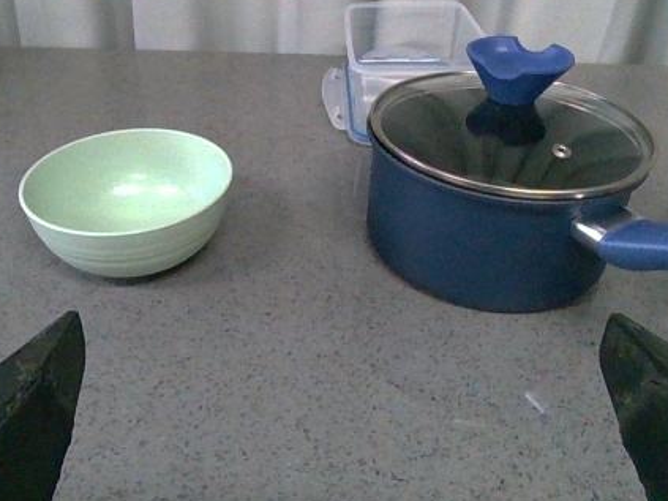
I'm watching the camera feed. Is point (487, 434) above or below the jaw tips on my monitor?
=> Point (487, 434) appears below the jaw tips in the image.
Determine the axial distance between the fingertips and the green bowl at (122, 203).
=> 12.4 inches along the approach axis.
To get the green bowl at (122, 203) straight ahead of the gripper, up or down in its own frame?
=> To aim directly at the green bowl at (122, 203), the end effector must shift, in its own frame, down.
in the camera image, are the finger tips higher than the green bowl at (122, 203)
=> No.
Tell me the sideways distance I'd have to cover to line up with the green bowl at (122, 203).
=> 4.9 inches to the left to line up with the green bowl at (122, 203).
